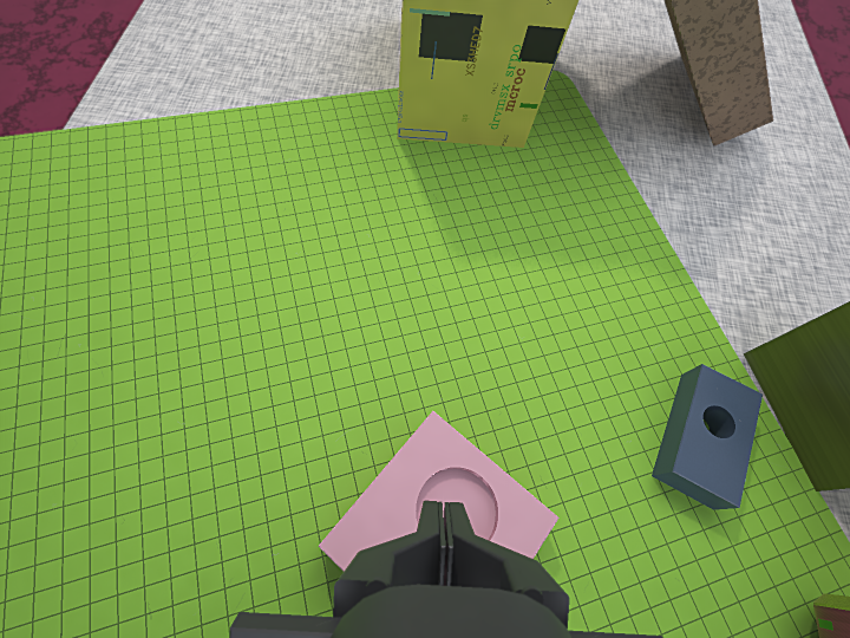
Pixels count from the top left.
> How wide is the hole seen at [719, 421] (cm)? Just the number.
1.6
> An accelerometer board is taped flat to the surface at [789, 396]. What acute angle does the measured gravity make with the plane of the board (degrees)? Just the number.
0
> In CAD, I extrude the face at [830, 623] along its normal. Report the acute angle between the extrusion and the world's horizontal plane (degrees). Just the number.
16
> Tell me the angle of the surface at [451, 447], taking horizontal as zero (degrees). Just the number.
0
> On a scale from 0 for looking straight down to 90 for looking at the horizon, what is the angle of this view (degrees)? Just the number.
26
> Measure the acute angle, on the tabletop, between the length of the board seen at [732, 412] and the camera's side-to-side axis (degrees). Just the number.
61
